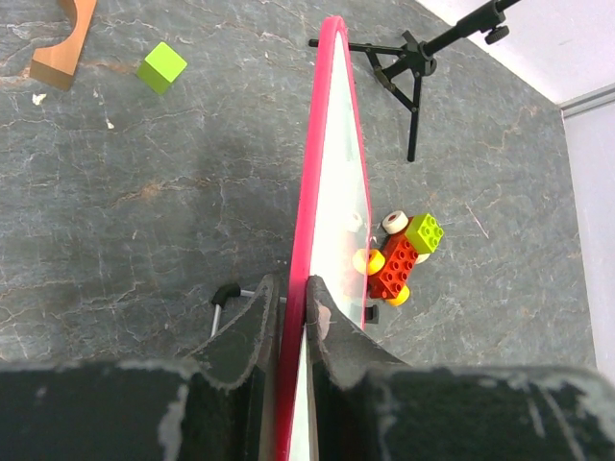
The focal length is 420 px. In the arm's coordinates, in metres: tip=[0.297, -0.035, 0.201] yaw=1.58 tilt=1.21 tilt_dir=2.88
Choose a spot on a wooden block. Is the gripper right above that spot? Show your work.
Wooden block: at (55, 60)
Going straight down, the gripper lands at: (145, 311)
Offset right in the image ≈ -0.080 m
Offset up in the image ≈ 0.161 m
Image right, in the arm's axes = (cos(yaw), sin(yaw)) = (cos(1.58), sin(1.58)) = (-0.009, 1.000)
Image up, in the arm's axes = (-sin(yaw), cos(yaw)) = (-1.000, -0.009)
Move = offset right × image right + offset up × image up = -0.080 × (-0.009, 1.000) + 0.161 × (-1.000, -0.009) = (-0.160, -0.081) m
Goal = tip + move = (0.297, -0.035) + (-0.160, -0.081) = (0.137, -0.116) m
Length of the move = √((-0.160)² + (-0.081)²) = 0.179 m
Lined up (within 0.02 m)? 0.179 ≥ 0.02, so no
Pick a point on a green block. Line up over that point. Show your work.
Green block: at (162, 66)
Going straight down, the gripper lands at: (145, 311)
Offset right in the image ≈ -0.009 m (measured parallel to the ground, though from here the point appears right of the landing spot)
Offset up in the image ≈ 0.183 m
Image right, in the arm's axes = (cos(yaw), sin(yaw)) = (cos(1.58), sin(1.58)) = (-0.009, 1.000)
Image up, in the arm's axes = (-sin(yaw), cos(yaw)) = (-1.000, -0.009)
Move = offset right × image right + offset up × image up = -0.009 × (-0.009, 1.000) + 0.183 × (-1.000, -0.009) = (-0.183, -0.011) m
Goal = tip + move = (0.297, -0.035) + (-0.183, -0.011) = (0.114, -0.046) m
Length of the move = √((-0.183)² + (-0.011)²) = 0.183 m
Lined up already (within 0.02 m)? 0.183 ≥ 0.02, so no
